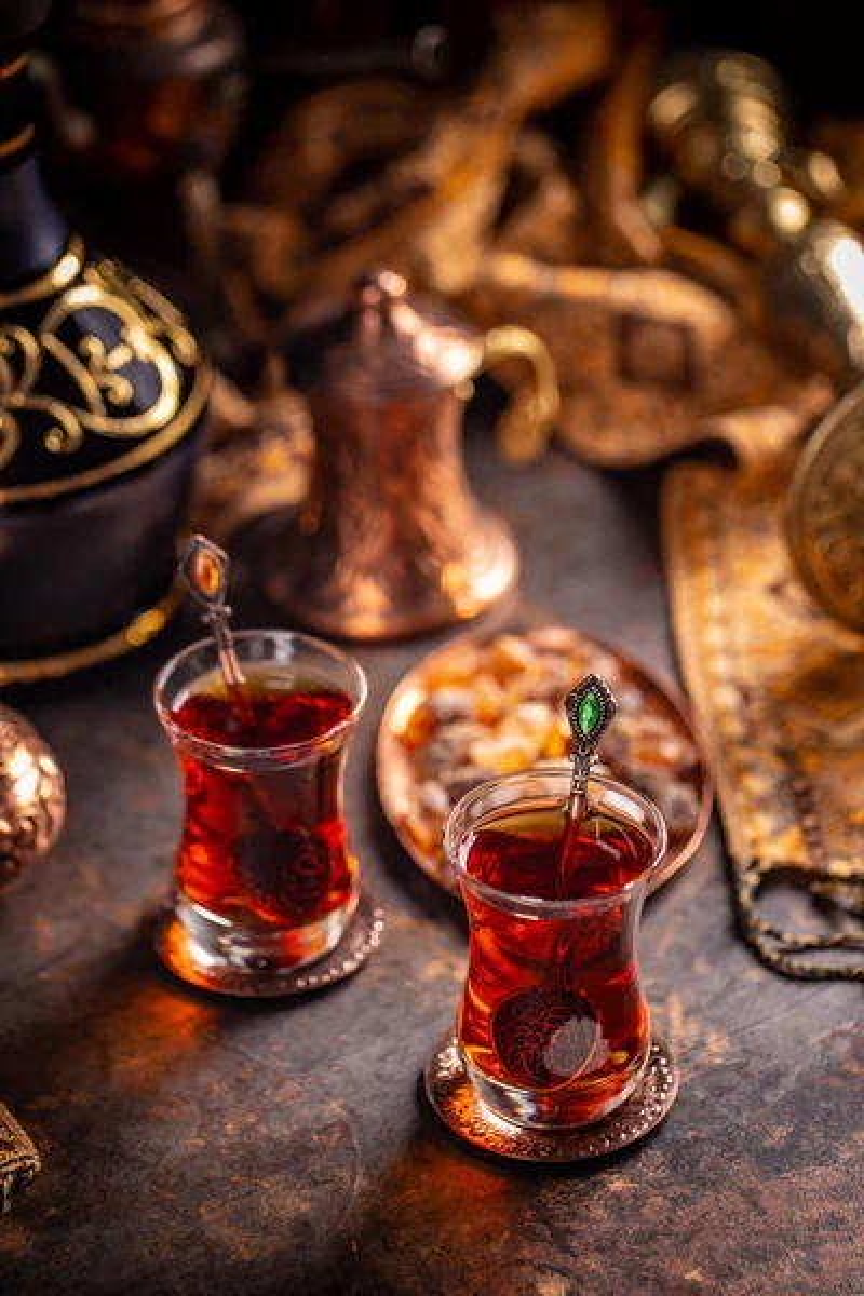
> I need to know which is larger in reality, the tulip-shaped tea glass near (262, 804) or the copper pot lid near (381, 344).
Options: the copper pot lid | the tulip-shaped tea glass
the tulip-shaped tea glass
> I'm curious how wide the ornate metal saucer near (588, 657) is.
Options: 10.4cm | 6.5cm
10.4cm
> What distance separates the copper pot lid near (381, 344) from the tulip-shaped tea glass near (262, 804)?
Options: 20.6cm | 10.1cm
20.6cm
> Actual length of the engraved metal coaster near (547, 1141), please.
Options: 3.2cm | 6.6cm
6.6cm
